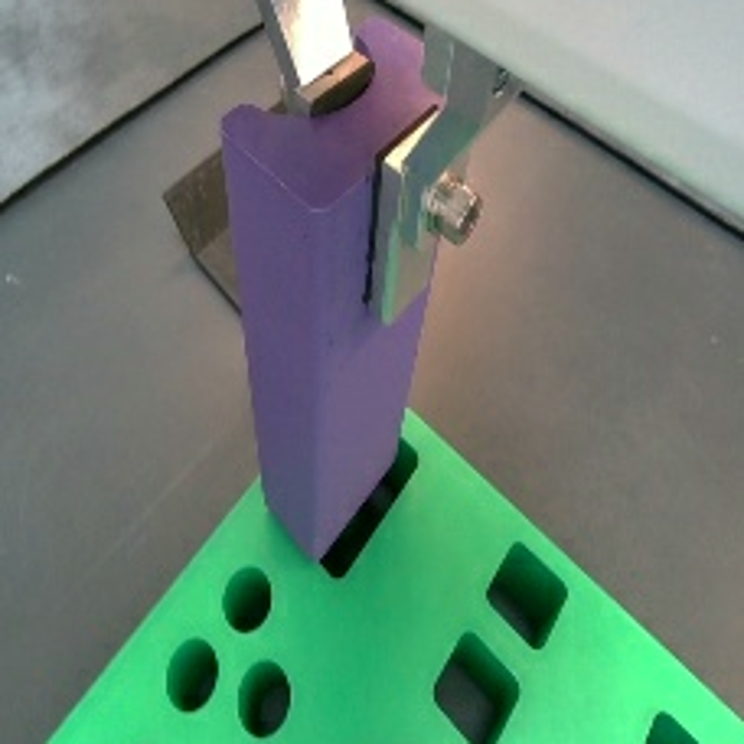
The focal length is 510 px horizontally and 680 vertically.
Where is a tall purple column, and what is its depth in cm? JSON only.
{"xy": [331, 383], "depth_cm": 15.4}
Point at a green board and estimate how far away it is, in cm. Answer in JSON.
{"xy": [458, 637], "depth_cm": 21.5}
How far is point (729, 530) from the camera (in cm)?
27.8
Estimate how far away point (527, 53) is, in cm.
7.0
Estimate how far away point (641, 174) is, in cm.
39.9
